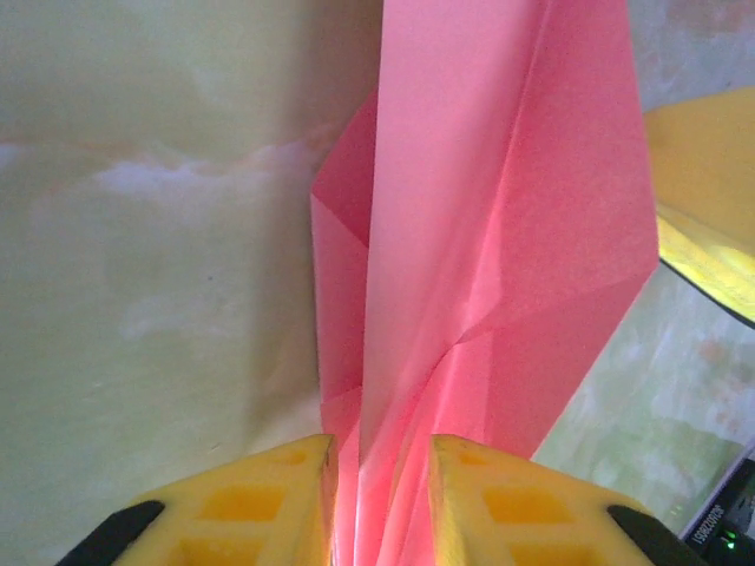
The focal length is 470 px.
Query: Lining up with the paper at (484, 218) — what's the left/right and up/down move for the gripper?
Options: 2.3 cm left and 3.3 cm up | 2.3 cm right and 3.3 cm down | 2.3 cm left and 3.3 cm down | 2.3 cm right and 3.3 cm up
Result: 2.3 cm right and 3.3 cm up
Query: Given the gripper's current pointing direction, how far ahead of the fingertips is the paper at (484, 218)?
Options: 1.7 cm | 0.9 cm | 3.4 cm
Result: 3.4 cm
